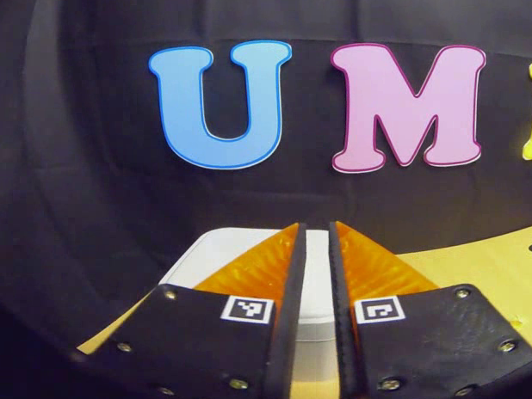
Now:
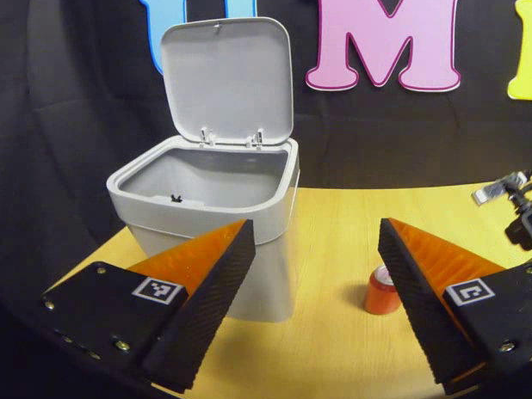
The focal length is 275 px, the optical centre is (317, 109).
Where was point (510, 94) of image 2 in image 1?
[525, 156]
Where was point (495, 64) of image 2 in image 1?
[510, 130]
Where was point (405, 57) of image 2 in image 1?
[430, 135]
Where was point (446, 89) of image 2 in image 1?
[468, 161]
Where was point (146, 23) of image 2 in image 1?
[158, 97]
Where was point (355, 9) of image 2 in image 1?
[383, 91]
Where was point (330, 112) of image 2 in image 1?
[354, 191]
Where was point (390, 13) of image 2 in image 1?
[416, 92]
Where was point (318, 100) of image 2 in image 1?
[345, 181]
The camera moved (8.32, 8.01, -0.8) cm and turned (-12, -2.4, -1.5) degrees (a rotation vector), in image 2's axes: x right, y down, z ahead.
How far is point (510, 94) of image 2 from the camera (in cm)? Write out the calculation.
In image 1: (525, 156)
Lens distortion: too large to triangulate
Estimated depth: about 57.5 cm
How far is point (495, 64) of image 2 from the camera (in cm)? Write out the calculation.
In image 1: (510, 130)
Lens distortion: too large to triangulate
Estimated depth: about 55.9 cm
